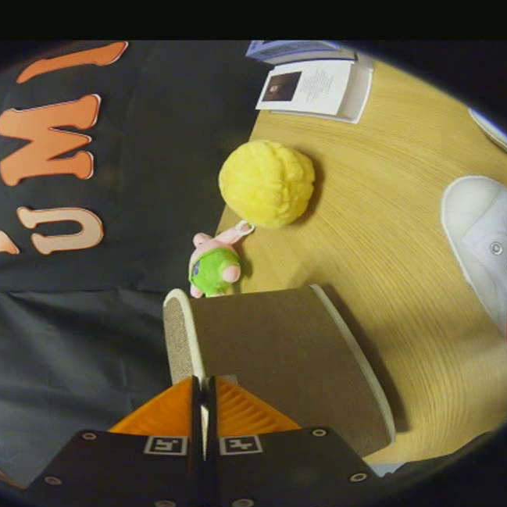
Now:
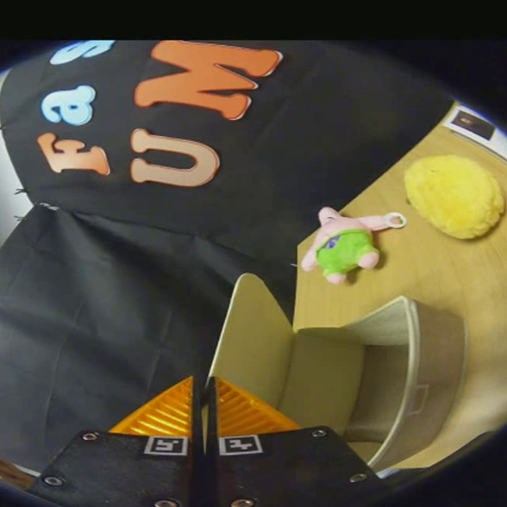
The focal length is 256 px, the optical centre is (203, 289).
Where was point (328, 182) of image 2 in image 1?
[200, 206]
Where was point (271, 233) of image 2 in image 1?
[176, 271]
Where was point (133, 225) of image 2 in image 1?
[59, 300]
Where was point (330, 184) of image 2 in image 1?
[201, 212]
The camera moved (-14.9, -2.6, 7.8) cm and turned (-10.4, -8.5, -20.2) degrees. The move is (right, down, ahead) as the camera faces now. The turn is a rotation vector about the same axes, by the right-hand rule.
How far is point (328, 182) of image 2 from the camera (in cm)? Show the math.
Match in image 1: (200, 206)
Lens distortion: too large to triangulate
Estimated depth: about 61.8 cm
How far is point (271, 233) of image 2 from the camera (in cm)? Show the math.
Match in image 1: (176, 271)
Lens distortion: too large to triangulate
Estimated depth: about 90.9 cm
